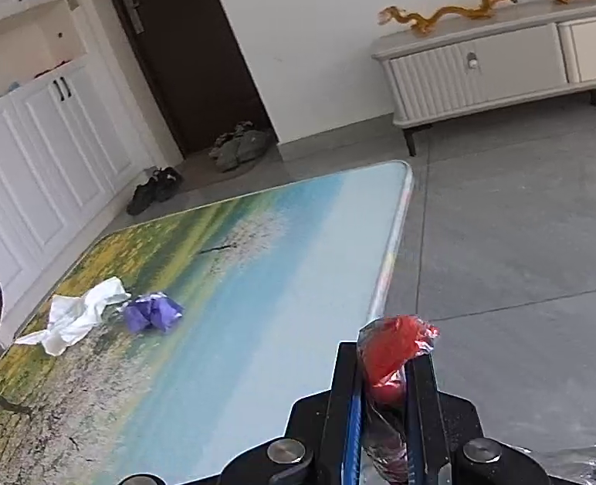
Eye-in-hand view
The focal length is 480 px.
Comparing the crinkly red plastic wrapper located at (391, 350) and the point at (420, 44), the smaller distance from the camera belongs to the crinkly red plastic wrapper located at (391, 350).
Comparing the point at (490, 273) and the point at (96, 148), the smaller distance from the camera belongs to the point at (490, 273).
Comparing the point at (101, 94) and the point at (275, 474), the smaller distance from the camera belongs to the point at (275, 474).
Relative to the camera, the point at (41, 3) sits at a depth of 7.3 feet.
